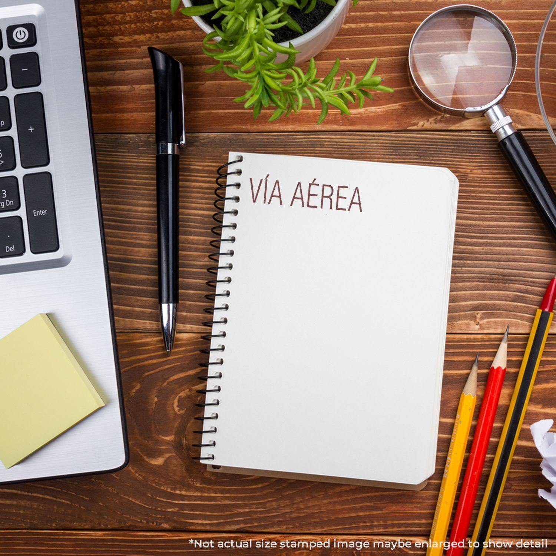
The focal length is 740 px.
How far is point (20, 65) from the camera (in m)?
0.327
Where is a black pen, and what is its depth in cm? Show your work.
Position in the image: (168, 182)
Endpoints: (168, 55), (168, 351)
Span in pixels = 351 - 55 = 296 px
Physical span ≈ 14.0 cm
Depth = focal length * physical span / span in pixels = 740 * 14.0 / 296 = 35.0 cm
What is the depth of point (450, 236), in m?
0.350
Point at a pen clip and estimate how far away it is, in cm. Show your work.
Position in the image: (183, 105)
Endpoints: (179, 62), (182, 147)
Span in pixels = sqrt((182 - 179)^2 + (147 - 62)^2) = 85 px
Physical span ≈ 4.1 cm
Depth = focal length * physical span / span in pixels = 740 * 4.1 / 85 = 35.7 cm
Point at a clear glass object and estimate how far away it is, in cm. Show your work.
Position in the image: (462, 58)
Endpoints: (411, 73), (512, 42)
Span in pixels = sqrt((512 - 411)^2 + (73 - 42)^2) = 106 px
Physical span ≈ 5.0 cm
Depth = focal length * physical span / span in pixels = 740 * 5.0 / 106 = 34.9 cm
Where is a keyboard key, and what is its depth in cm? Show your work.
Position in the image: (40, 213)
Endpoints: (37, 173), (45, 252)
Span in pixels = sqrt((45 - 37)^2 + (252 - 173)^2) = 79 px
Physical span ≈ 3.5 cm
Depth = focal length * physical span / span in pixels = 740 * 3.5 / 79 = 32.8 cm
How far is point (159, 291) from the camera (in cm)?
35.4
